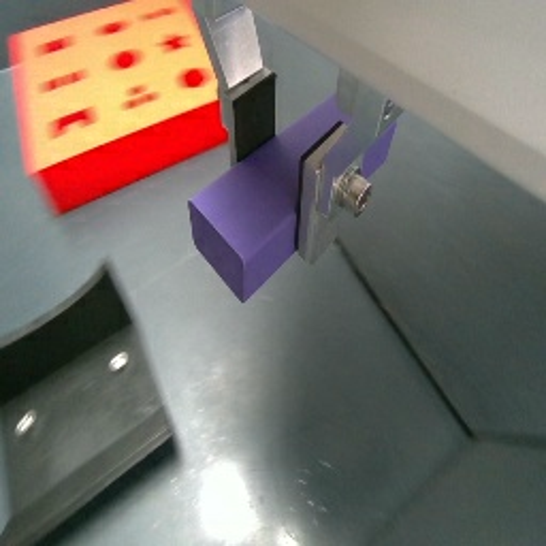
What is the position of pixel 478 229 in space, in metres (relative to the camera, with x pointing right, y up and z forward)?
(0.171, 0.026, 0.266)

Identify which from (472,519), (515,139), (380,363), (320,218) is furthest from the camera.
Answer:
(380,363)

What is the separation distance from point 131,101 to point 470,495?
16.78 inches

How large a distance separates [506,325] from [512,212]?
6.6 cm

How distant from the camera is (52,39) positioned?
437 mm

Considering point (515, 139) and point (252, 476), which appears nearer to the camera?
point (515, 139)

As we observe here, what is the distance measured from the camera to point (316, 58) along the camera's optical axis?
0.378 metres

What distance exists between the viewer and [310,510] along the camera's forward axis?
0.247 m

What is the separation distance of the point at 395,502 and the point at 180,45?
451 mm

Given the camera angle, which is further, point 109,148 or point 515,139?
point 109,148

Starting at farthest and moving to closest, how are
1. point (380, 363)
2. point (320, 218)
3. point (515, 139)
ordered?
point (380, 363), point (320, 218), point (515, 139)

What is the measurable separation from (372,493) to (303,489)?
0.052m

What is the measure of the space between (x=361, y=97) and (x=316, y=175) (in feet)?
0.082

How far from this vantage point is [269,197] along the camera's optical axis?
0.463ft

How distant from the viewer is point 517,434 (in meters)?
0.245

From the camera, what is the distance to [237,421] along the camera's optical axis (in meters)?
0.275

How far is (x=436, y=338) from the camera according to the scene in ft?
0.930

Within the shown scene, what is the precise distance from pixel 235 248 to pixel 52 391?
0.239 meters

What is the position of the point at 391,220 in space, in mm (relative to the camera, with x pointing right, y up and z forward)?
(117, 37, 313)

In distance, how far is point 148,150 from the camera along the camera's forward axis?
37.8 centimetres

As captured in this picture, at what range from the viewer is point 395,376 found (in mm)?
293

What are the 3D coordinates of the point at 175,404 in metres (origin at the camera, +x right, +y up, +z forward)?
(-0.077, -0.083, 0.281)

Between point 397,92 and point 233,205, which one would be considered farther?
point 233,205
